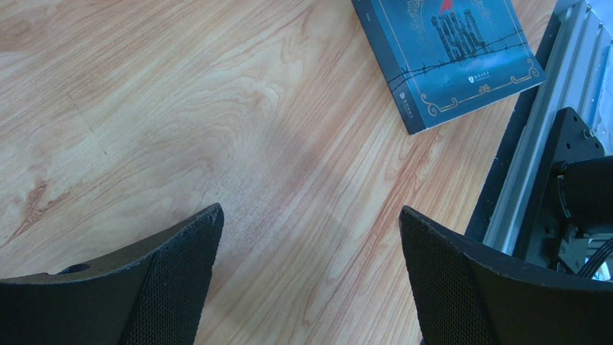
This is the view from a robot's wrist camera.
Operator: Which is closer to where the photo was taken from, point (x=423, y=128) or point (x=260, y=166)? Answer in a sentence.
Robot: In this photo, of point (x=423, y=128) and point (x=260, y=166), the one closer to the camera is point (x=260, y=166).
Operator: Camera distance of point (x=329, y=171), in m? Tell me briefly.
Robot: From the lens, point (x=329, y=171) is about 0.187 m away.
Operator: Depth comparison between point (x=397, y=271) and point (x=152, y=89): which is farther? Answer in a sentence.
Robot: Of point (x=397, y=271) and point (x=152, y=89), the one sitting further away is point (x=397, y=271).
Operator: Estimate, in the real 3D scene, the distance from point (x=330, y=294) to point (x=329, y=171). Measure in m. Tell me briefly.
Robot: The distance separating point (x=330, y=294) and point (x=329, y=171) is roughly 0.070 m.
Operator: Camera-to-point (x=330, y=294) range, in m? Tell me briefly.
Robot: The range from the camera to point (x=330, y=294) is 0.171 m.
Operator: Based on this photo, what's the distance between point (x=246, y=129) and point (x=152, y=89), in m? Tell me briefly.
Robot: The Euclidean distance from point (x=246, y=129) to point (x=152, y=89) measures 0.050 m.
Operator: Point (x=246, y=129): more than 0.12 m from the lens or not? (yes/no)
Robot: yes
